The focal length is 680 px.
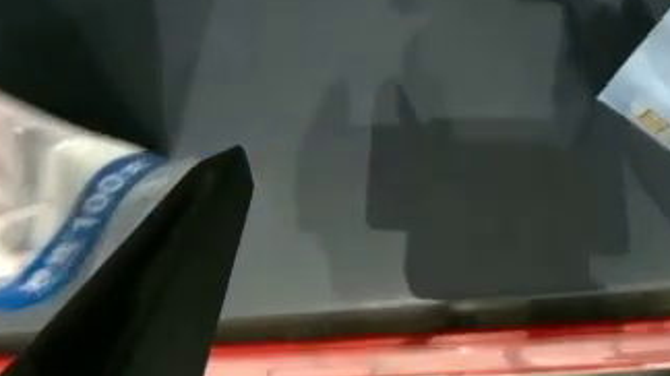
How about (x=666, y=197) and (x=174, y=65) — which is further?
(x=174, y=65)

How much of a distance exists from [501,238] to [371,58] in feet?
0.233

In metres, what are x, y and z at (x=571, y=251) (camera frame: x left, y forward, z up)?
(-0.072, 0.198, -0.019)

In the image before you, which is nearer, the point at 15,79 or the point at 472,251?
the point at 472,251

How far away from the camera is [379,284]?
21.2 cm

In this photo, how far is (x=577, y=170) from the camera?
0.652ft

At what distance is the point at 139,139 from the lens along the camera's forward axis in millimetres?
241

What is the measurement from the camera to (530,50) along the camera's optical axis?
20.5 centimetres

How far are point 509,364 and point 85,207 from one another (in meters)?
0.140

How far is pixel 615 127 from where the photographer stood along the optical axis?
0.196 m

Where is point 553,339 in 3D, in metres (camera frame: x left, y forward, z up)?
(-0.066, 0.198, -0.047)

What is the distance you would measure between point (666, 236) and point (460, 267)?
0.064 metres

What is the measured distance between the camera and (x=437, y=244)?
20.9cm

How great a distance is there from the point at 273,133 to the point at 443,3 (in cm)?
6.9

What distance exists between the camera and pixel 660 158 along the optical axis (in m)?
0.192

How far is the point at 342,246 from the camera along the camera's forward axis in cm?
21.6

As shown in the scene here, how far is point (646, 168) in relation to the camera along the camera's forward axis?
193 millimetres

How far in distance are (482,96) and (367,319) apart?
0.079 m

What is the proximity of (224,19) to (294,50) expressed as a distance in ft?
0.088

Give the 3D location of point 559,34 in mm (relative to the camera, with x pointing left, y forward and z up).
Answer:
(-70, 203, 48)

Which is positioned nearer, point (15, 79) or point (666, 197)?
point (666, 197)
